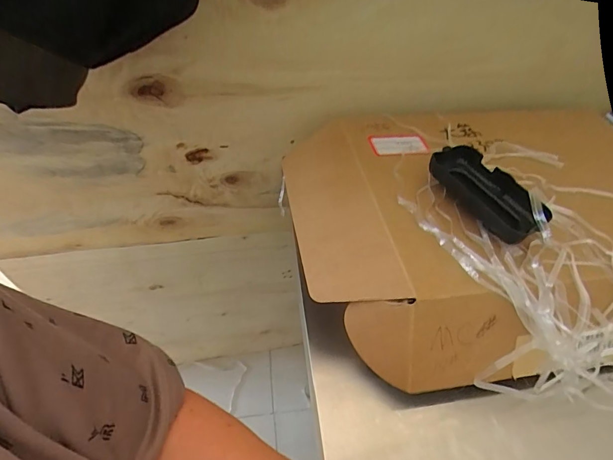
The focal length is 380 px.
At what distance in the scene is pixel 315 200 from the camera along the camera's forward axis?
1.281 ft

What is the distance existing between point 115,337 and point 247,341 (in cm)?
81.9

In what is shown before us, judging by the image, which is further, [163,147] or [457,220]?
[163,147]

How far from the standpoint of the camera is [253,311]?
93.0 cm

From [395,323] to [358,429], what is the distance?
92 millimetres

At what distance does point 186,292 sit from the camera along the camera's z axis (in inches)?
30.75

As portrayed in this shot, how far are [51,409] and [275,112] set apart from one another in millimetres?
394

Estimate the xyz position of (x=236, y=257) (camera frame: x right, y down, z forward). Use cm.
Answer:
(-13.3, 5.3, 71.9)

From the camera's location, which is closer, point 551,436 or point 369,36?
point 551,436

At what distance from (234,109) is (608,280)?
1.371 feet

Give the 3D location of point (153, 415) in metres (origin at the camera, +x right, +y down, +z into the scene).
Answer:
(-0.109, 0.132, 0.267)

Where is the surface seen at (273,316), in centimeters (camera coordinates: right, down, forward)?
(-8.5, 22.6, 97.8)

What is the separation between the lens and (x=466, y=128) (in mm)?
456

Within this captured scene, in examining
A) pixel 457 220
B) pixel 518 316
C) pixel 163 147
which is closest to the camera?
pixel 518 316

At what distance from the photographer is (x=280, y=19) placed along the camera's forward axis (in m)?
0.427

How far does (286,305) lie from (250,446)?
2.187 ft

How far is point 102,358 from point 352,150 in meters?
0.303

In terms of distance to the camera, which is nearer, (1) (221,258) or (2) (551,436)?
(2) (551,436)

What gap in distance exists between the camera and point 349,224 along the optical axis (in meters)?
0.347

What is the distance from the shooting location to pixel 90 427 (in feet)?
0.672

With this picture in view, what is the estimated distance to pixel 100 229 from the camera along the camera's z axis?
1.889ft

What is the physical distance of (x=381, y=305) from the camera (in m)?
0.296

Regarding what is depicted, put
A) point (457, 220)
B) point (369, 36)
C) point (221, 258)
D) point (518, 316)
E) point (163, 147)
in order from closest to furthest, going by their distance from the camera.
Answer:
point (518, 316) < point (457, 220) < point (369, 36) < point (163, 147) < point (221, 258)
